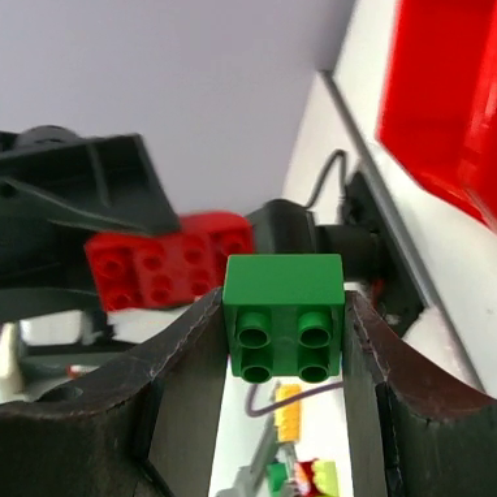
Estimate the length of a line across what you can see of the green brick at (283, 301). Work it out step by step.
True size: about 3.3 cm
Endpoints: (283, 256), (284, 375)
Size in the image = sqrt((284 - 283)^2 + (375 - 256)^2) = 119 px
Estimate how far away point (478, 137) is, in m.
0.277
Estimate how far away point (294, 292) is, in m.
0.130
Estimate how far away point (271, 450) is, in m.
0.995
